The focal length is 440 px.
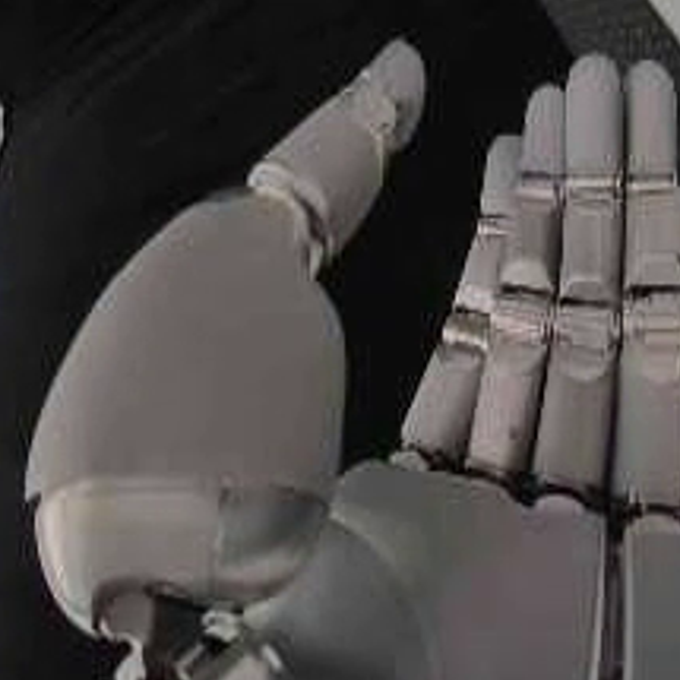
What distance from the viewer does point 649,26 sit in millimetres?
167

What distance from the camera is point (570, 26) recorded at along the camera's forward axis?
0.257 meters

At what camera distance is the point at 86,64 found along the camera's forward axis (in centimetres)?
125.5

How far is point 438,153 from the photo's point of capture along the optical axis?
0.620 m

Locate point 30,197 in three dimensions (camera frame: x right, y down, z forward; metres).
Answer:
(-1.069, -0.329, 1.236)

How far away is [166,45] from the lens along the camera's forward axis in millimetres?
1107

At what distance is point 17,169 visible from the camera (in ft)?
4.294

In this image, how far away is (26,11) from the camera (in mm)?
1132

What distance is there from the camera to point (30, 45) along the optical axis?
1.249m

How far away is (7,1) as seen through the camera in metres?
1.074

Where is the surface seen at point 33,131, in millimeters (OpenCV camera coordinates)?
(-1170, -555, 1313)

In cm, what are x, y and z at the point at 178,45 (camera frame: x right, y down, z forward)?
(-48.3, -65.4, 107.4)
